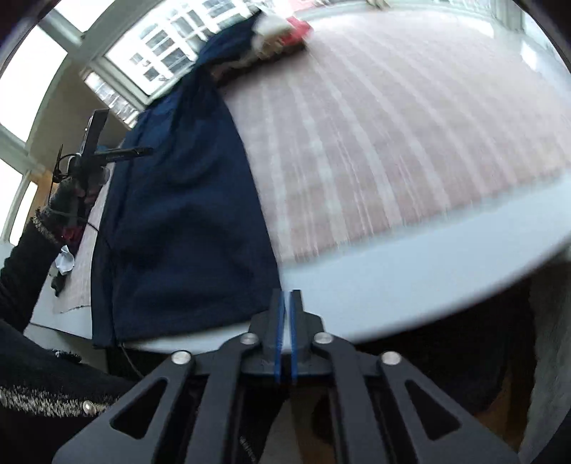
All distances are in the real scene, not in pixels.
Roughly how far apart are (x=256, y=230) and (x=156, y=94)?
2.591ft

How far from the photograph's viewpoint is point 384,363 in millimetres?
65

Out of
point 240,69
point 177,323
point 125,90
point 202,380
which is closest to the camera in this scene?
point 202,380

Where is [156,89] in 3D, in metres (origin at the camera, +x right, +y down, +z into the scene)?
(-0.487, -0.553, 0.572)

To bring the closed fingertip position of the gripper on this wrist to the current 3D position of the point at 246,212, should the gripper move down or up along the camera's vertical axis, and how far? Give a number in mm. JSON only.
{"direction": "up", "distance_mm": 60}

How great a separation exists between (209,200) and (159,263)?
0.091m

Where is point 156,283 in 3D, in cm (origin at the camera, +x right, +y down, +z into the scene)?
(-14.0, 5.0, 20.3)

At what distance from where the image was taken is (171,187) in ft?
0.830

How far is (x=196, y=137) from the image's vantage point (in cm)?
27.8

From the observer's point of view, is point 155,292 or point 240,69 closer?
point 155,292

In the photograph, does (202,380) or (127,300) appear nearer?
(202,380)

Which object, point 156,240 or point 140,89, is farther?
point 140,89

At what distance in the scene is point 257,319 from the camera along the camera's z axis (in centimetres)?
10.0

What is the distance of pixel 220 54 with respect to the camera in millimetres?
279

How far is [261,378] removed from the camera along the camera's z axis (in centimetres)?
6.9

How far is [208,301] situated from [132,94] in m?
0.816

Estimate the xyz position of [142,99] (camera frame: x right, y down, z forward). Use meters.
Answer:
(-0.523, -0.500, 0.551)

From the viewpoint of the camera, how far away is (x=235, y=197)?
21.2 centimetres

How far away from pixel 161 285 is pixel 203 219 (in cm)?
8.4

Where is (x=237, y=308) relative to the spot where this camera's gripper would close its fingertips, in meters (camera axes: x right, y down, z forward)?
(-0.042, 0.022, 0.042)

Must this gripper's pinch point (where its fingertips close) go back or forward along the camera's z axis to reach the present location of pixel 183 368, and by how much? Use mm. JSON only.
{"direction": "back", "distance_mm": 66}

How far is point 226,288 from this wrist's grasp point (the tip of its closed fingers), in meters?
0.073

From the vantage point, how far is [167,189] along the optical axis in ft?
0.834

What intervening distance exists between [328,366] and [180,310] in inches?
6.65

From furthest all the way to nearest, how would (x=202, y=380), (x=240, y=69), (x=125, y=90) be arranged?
(x=125, y=90) → (x=240, y=69) → (x=202, y=380)

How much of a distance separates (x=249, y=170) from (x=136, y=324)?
0.225 meters

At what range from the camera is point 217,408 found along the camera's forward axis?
0.047 m
